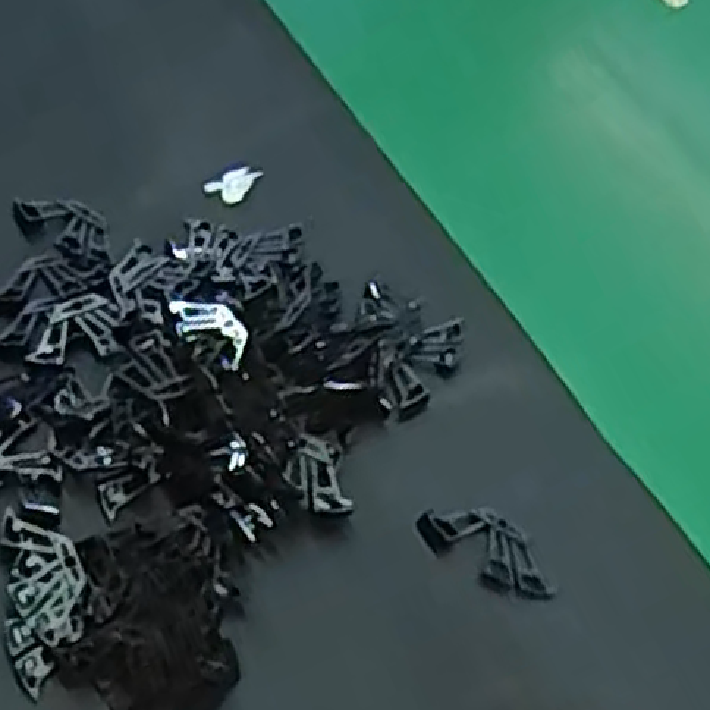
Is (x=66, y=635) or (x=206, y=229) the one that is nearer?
(x=66, y=635)

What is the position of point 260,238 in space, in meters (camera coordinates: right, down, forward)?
(-0.041, -0.051, 0.451)

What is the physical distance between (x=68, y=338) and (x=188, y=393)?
0.199 ft

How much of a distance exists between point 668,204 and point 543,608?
2.254 feet

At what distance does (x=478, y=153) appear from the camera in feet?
3.605

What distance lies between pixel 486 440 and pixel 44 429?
0.172 metres

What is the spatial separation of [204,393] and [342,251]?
10.1cm

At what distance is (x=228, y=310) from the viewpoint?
0.422 m

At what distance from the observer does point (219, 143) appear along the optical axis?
1.632 ft

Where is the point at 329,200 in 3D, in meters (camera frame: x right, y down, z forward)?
(-0.012, -0.070, 0.473)

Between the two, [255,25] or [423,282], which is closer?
[423,282]

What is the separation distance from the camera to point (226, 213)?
18.35 inches

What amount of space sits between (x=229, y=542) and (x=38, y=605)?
0.229 ft

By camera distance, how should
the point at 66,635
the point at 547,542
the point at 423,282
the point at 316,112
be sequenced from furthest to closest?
the point at 316,112 → the point at 423,282 → the point at 547,542 → the point at 66,635

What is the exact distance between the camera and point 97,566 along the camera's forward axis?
0.379m

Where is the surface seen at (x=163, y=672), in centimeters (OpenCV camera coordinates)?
(-6.5, 10.7, 35.3)

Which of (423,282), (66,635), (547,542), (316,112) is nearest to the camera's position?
(66,635)

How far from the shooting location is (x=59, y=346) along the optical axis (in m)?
0.415

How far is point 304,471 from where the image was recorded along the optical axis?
0.389m

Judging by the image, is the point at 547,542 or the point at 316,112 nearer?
the point at 547,542

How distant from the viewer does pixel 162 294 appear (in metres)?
0.425

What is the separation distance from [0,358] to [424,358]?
6.74 inches

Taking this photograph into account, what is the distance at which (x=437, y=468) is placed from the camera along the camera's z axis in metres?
0.412
